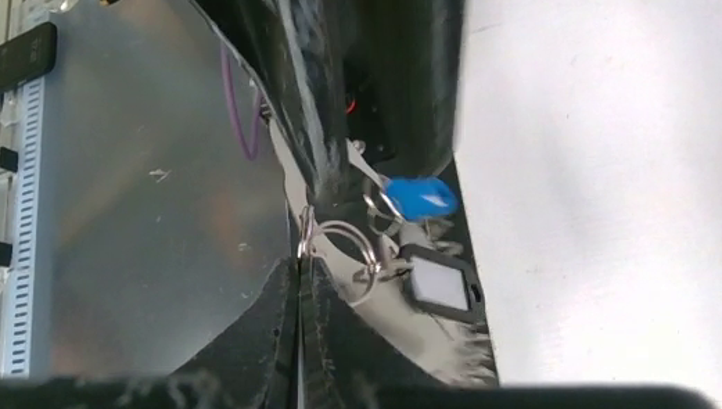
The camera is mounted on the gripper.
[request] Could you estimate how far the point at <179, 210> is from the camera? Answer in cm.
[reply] 61.6 cm
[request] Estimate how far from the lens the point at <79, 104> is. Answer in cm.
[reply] 71.3 cm
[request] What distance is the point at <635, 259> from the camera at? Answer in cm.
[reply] 45.9 cm
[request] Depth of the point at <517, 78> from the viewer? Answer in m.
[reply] 0.527 m
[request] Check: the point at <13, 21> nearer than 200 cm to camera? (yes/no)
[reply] Yes
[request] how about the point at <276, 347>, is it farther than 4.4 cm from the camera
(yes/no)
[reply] Yes
